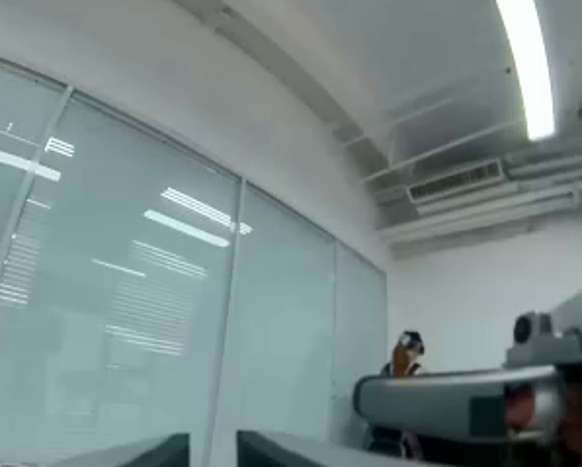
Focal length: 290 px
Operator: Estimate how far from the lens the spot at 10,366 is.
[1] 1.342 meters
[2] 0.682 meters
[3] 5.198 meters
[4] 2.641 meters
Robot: 2
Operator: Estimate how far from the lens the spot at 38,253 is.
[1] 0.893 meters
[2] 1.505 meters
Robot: 1
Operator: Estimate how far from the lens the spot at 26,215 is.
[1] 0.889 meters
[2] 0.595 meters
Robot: 1
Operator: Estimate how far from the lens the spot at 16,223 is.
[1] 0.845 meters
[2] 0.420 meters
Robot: 1
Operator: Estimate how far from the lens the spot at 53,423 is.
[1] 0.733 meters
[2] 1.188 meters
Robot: 1
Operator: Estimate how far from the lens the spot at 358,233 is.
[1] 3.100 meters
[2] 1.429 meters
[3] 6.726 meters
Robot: 1
